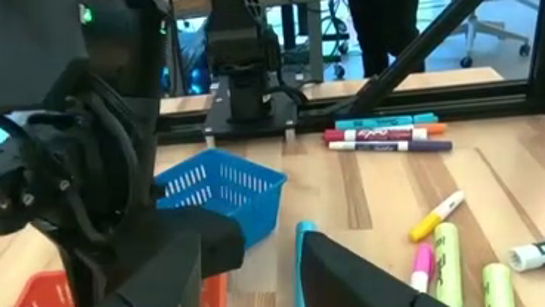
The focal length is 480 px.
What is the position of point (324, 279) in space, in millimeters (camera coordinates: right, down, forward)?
(9, 24, 91)

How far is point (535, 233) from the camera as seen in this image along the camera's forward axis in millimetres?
428

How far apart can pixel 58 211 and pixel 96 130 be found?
0.046 metres

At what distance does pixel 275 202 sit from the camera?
17.54 inches

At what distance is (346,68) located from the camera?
2.936m

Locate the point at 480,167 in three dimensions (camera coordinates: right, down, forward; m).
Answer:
(0.215, 0.016, 0.531)

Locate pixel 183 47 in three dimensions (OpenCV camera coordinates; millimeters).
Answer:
(-422, -495, 2236)

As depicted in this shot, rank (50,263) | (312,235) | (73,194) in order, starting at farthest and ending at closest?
(50,263)
(73,194)
(312,235)

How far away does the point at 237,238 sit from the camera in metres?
0.242

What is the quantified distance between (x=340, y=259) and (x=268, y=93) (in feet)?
1.841

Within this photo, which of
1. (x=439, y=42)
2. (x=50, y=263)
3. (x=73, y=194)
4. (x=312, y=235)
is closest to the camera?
(x=312, y=235)

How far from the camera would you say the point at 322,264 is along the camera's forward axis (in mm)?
91

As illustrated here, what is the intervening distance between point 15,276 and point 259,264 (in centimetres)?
23.7

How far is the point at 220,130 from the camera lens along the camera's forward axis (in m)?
0.636

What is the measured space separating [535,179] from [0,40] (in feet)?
1.611

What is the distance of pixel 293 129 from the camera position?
0.629 meters

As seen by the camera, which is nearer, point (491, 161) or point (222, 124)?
point (491, 161)

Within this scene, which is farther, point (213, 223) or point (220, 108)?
point (220, 108)

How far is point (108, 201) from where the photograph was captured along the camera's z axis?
0.806 ft

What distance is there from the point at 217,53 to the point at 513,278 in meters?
0.383

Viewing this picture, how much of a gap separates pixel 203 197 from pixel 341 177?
154mm

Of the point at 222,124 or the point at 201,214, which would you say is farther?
the point at 222,124

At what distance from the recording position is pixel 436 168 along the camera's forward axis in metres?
0.536
